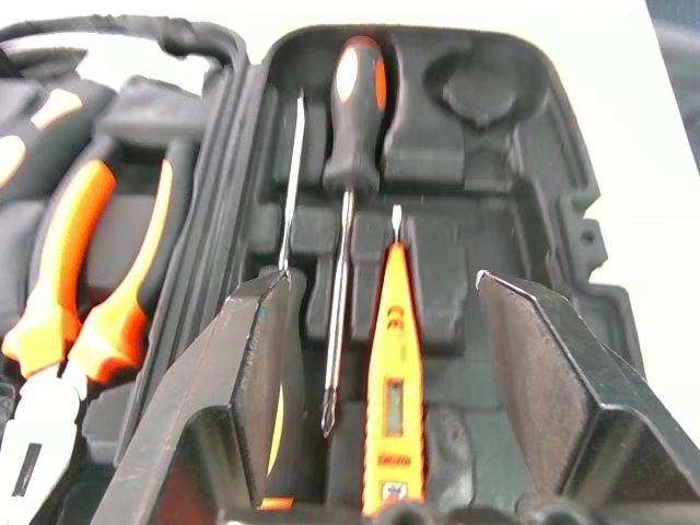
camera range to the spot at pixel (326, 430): 13.3 cm
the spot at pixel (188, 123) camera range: 18.5 cm
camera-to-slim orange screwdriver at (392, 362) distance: 13.4 cm
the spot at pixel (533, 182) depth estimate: 17.2 cm
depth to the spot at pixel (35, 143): 17.6 cm
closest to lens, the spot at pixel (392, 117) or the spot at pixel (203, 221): the spot at pixel (203, 221)
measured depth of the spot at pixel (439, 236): 16.2 cm
